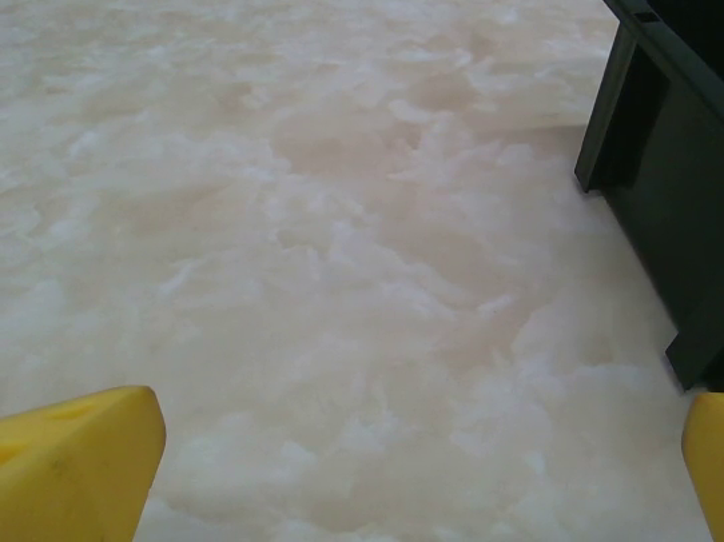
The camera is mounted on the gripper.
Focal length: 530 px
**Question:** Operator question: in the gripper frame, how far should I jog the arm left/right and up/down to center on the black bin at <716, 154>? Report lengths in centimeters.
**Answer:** Right 8.2 cm, up 2.6 cm.

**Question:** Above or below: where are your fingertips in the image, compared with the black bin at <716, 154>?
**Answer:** Below.

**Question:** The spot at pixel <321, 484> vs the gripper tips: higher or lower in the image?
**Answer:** Lower.

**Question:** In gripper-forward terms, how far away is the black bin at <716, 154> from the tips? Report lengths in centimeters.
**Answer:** About 7.1 cm.

